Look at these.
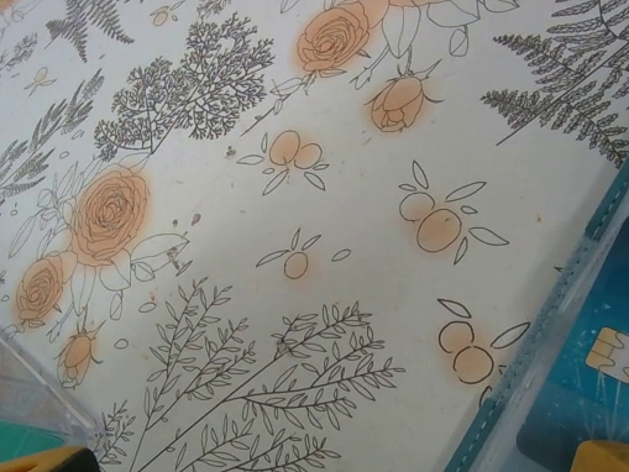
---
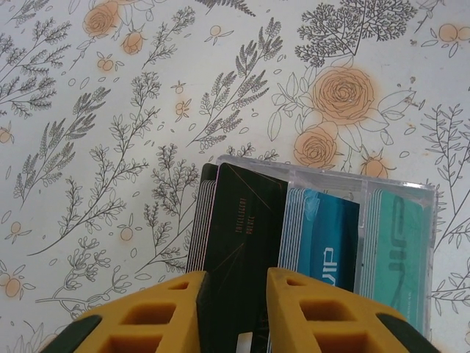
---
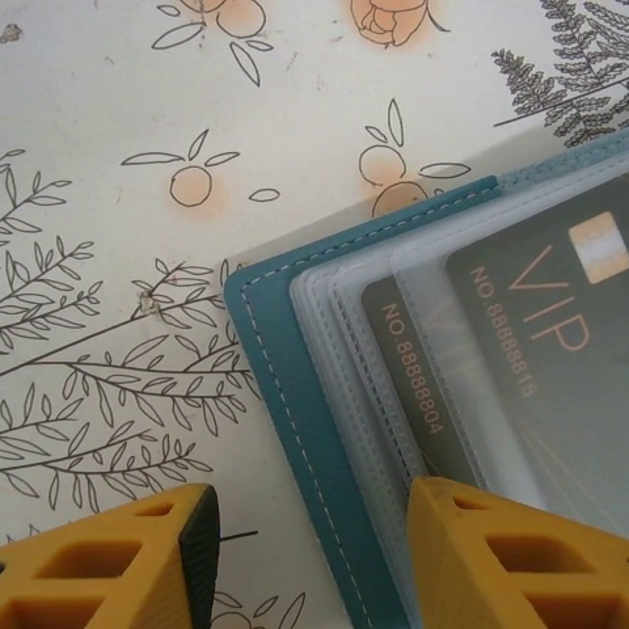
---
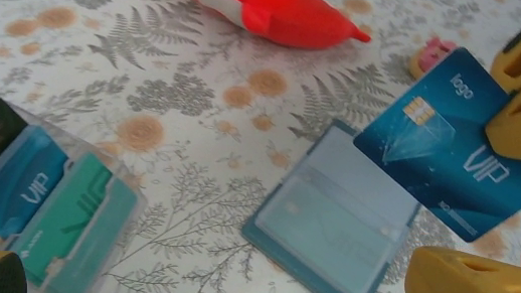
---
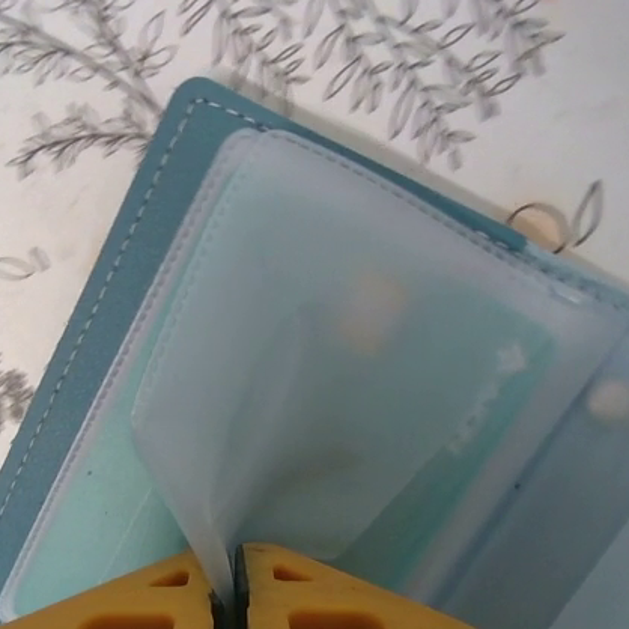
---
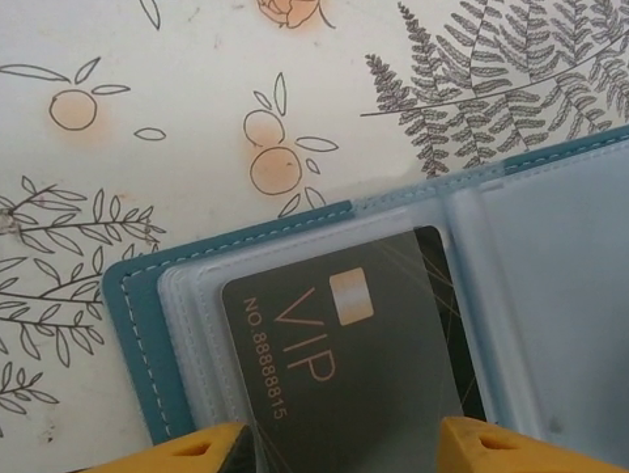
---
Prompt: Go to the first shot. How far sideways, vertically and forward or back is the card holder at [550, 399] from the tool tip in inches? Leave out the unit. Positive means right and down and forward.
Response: 1.8, -0.3, 0.5

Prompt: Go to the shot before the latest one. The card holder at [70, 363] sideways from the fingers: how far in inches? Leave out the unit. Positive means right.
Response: -1.1

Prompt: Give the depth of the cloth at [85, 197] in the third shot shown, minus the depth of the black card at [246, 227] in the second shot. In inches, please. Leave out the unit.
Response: -1.0

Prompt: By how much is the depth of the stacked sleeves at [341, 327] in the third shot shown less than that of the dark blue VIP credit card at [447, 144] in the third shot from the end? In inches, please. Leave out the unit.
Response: 2.6

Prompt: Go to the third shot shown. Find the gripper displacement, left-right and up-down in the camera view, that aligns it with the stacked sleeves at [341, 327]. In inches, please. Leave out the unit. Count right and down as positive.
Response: 0.2, -1.1

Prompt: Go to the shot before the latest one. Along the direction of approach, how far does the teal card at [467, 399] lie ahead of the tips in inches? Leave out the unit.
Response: 0.3

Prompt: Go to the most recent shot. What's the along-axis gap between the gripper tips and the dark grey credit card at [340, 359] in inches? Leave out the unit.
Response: 0.8

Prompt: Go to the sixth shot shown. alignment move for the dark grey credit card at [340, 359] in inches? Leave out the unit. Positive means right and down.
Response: 0.0, -0.2

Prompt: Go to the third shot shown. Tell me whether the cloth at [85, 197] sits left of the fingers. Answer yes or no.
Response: yes

